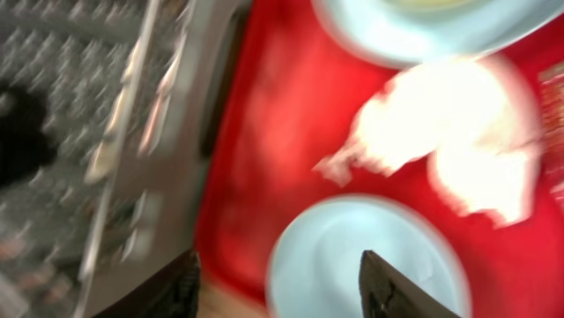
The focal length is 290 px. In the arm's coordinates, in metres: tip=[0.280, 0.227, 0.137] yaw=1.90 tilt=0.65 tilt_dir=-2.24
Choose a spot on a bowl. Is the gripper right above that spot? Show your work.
Bowl: at (351, 224)
Going straight down, the gripper lands at: (347, 221)
Offset right in the picture ≈ 0.002 m
Offset up in the picture ≈ -0.003 m
Picture right, in the arm's axes = (cos(yaw), sin(yaw)) = (cos(1.90), sin(1.90)) = (-0.323, 0.946)
Picture up, in the arm's axes = (-sin(yaw), cos(yaw)) = (-0.946, -0.323)
Move = offset right · picture right + offset up · picture up = 0.002 · (-0.323, 0.946) + (-0.003) · (-0.946, -0.323) = (0.002, 0.003) m
Goal = tip + move = (0.280, 0.227) + (0.002, 0.003) = (0.282, 0.230) m
Distance to move = √(0.002² + 0.003²) = 0.004 m
Lined up (within 0.02 m)? 0.004 < 0.02, so yes
